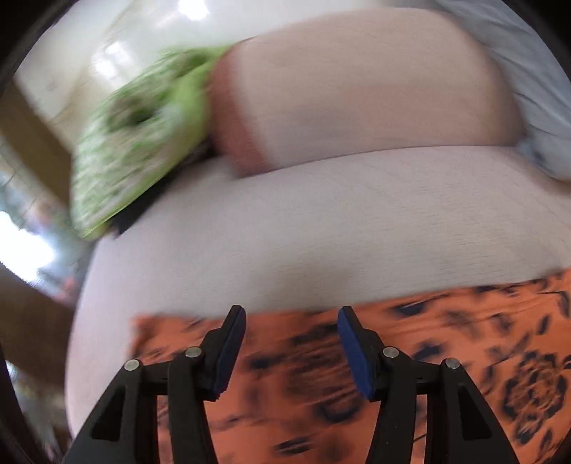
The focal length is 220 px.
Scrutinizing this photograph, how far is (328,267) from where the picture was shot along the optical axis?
180mm

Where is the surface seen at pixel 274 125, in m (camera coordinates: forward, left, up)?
(0.300, 0.024, 0.191)

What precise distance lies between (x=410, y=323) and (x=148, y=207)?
0.474 m

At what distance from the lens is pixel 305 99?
260 millimetres

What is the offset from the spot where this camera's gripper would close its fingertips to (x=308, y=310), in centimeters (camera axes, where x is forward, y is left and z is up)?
(3.3, -1.4, -1.1)

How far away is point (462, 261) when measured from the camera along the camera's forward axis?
134 millimetres

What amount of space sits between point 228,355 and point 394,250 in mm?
146

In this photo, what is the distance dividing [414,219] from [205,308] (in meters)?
0.218

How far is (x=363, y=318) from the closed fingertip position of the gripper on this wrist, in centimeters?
5.1

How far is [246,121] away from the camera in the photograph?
1.001ft

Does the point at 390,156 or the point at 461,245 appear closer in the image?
the point at 461,245

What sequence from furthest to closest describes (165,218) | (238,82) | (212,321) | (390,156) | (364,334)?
(165,218), (238,82), (390,156), (212,321), (364,334)

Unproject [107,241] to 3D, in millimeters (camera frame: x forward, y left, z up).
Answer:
(416, 470, 20)

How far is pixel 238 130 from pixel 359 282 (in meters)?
0.308

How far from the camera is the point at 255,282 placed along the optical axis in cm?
20.0

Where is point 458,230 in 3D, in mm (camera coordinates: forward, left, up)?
(149, -147, 17)

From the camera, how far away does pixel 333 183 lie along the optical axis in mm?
231

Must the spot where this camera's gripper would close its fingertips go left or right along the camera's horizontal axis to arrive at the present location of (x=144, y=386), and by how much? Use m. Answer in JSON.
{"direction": "left", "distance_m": 0.054}

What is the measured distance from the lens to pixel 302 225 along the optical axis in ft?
0.708

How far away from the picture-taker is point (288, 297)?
0.178m

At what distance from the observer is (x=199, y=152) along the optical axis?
0.396 m

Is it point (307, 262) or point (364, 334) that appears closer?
point (364, 334)

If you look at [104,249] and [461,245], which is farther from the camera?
[104,249]

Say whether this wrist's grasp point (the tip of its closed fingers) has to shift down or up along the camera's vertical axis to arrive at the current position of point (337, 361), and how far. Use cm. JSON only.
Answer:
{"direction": "down", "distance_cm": 3.6}

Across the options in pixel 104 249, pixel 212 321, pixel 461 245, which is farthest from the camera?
pixel 104 249

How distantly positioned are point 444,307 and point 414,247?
0.192 ft

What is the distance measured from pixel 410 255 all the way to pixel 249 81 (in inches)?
12.61
